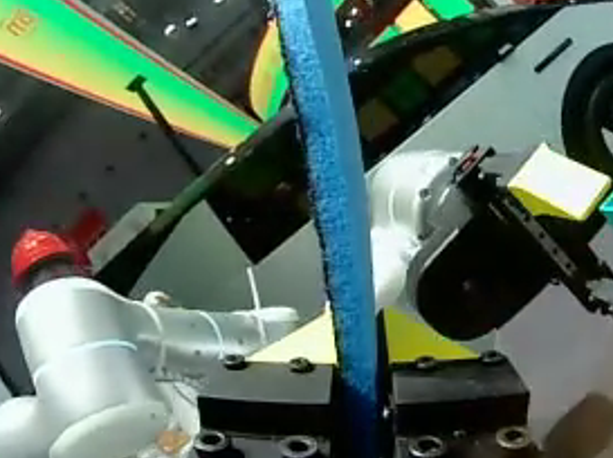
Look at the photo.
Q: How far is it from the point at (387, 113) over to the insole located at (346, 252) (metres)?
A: About 2.80 m.
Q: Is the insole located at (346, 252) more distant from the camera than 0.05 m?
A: Yes.
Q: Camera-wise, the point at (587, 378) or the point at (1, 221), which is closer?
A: The point at (587, 378).
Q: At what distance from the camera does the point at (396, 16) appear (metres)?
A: About 6.27 m.
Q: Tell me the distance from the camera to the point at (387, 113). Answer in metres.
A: About 2.76 m.
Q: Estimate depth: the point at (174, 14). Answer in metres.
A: About 6.55 m.
